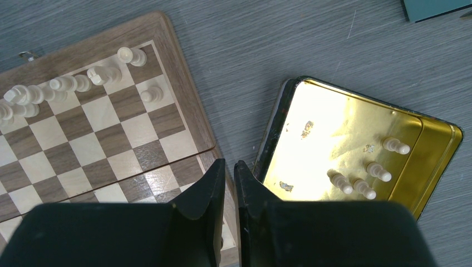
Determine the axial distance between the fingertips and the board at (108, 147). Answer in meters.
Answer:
About 0.07 meters, forward only.
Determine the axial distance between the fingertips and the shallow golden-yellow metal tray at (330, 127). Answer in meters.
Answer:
About 0.10 meters, forward only.
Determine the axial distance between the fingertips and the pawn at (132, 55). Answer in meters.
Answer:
About 0.10 meters, forward only.
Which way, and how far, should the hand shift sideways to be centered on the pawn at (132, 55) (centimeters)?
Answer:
Approximately 8 centimeters to the left.
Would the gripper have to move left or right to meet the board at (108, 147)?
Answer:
left
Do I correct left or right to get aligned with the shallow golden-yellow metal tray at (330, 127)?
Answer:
Easy: right.
